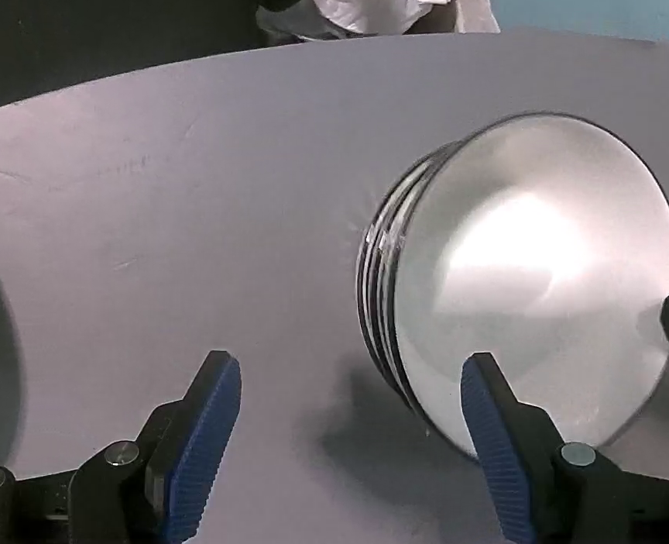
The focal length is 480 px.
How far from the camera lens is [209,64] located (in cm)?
19.7

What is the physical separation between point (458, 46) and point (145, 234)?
17.7 cm

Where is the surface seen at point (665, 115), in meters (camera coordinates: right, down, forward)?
(0.217, -0.098, 0.243)

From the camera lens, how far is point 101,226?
7.68 inches

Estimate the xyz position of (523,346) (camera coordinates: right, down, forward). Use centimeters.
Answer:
(7.4, 3.0, 17.6)

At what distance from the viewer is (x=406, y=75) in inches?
8.39

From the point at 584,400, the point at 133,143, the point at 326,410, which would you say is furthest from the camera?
the point at 326,410

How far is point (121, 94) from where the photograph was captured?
0.626 feet

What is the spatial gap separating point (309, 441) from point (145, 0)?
0.421m

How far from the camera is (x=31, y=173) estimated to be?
18.6cm

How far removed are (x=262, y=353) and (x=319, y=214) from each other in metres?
0.068

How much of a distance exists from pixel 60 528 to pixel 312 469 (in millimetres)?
169

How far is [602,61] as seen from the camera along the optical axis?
0.232 meters

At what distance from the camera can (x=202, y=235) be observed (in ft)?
0.668

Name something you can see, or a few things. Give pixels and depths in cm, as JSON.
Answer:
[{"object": "grey table", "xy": [166, 211], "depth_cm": 20.0}]

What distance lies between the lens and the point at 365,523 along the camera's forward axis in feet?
0.752

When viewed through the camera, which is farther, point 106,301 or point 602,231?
point 106,301

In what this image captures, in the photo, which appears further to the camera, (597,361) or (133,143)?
(133,143)
